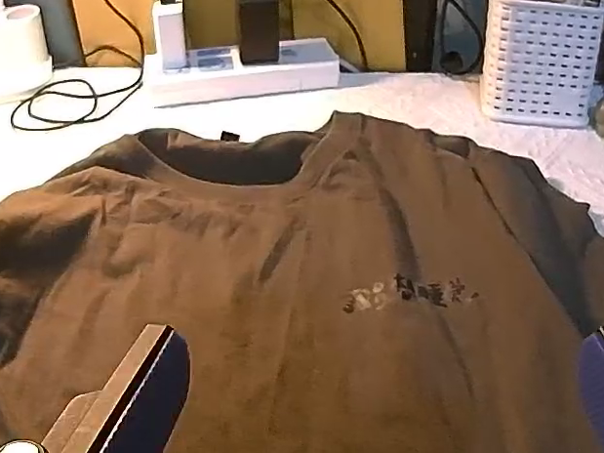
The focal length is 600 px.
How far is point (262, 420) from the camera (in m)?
0.269
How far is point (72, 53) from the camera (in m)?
0.599
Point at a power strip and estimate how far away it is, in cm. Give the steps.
Pixel: (310, 65)
Edges: (142, 81), (338, 62)
Apparent size = sqrt((338 - 142)^2 + (81 - 62)^2) = 197 px
Physical size: about 18.8 cm
Distance = focal length * physical size / apparent size = 600 * 18.8 / 197 = 57.3 cm
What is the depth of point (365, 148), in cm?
45.6
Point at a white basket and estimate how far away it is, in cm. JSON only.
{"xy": [543, 47], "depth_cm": 48.5}
